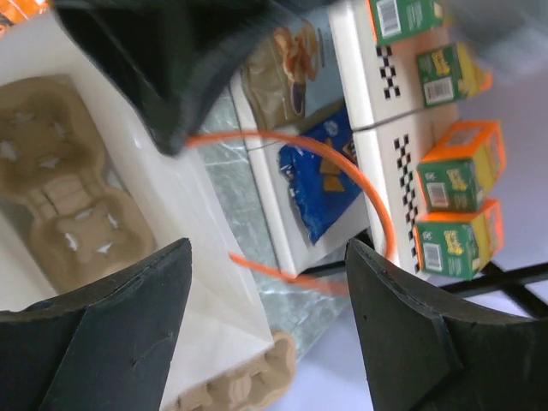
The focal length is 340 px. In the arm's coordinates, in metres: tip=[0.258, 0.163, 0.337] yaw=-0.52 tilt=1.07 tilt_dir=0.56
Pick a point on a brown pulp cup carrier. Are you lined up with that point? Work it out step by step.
Brown pulp cup carrier: at (90, 231)
Spot straight below the gripper: (103, 222)
Offset right in the image ≈ -0.013 m
Offset up in the image ≈ -0.010 m
Image right, in the arm's axes = (cos(yaw), sin(yaw)) = (cos(-0.52), sin(-0.52)) = (0.868, -0.497)
Image up, in the arm's axes = (-sin(yaw), cos(yaw)) = (0.497, 0.868)
Move = offset right × image right + offset up × image up = -0.013 × (0.868, -0.497) + (-0.010) × (0.497, 0.868) = (-0.016, -0.002) m
Goal = tip + move = (0.258, 0.163) + (-0.016, -0.002) = (0.242, 0.161) m
Length of the move = √((-0.016)² + (-0.002)²) = 0.016 m
Lined up (within 0.02 m)? 0.016 < 0.02, so yes
